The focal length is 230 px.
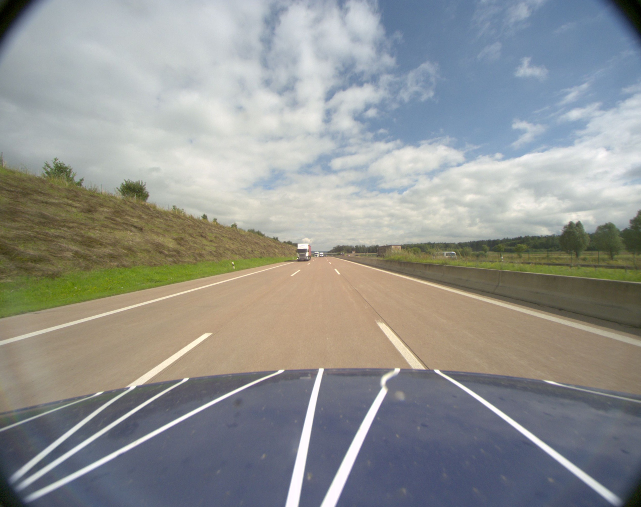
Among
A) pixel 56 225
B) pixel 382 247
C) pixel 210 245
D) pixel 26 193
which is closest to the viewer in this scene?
pixel 56 225

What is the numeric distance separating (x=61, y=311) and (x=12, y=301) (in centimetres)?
398

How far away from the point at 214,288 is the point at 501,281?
12685 millimetres

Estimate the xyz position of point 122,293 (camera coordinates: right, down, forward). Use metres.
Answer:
(-9.17, 1.73, 10.34)

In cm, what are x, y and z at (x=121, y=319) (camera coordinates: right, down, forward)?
(-570, 179, 639)

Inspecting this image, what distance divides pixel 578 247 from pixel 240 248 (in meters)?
90.5

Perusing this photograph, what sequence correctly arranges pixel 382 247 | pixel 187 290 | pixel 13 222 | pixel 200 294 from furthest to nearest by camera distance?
1. pixel 382 247
2. pixel 13 222
3. pixel 187 290
4. pixel 200 294

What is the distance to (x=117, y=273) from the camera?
1491 centimetres

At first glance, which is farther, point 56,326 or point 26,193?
point 26,193

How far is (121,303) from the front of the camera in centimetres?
872

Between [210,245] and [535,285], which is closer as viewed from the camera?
[535,285]

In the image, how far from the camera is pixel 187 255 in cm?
2550

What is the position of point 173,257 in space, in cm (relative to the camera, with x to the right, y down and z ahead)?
(-1507, 14, 2285)

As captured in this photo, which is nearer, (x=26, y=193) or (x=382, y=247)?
(x=26, y=193)

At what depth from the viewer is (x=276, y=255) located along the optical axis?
2788 inches

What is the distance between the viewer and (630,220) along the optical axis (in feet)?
171

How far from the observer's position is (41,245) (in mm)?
13408

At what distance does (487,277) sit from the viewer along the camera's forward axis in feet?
26.8

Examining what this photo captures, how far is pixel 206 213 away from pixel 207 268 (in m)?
40.3

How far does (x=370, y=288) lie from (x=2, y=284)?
53.3 ft

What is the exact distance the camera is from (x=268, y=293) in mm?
9674

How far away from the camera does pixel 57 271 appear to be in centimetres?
1228

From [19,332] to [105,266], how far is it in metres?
12.1
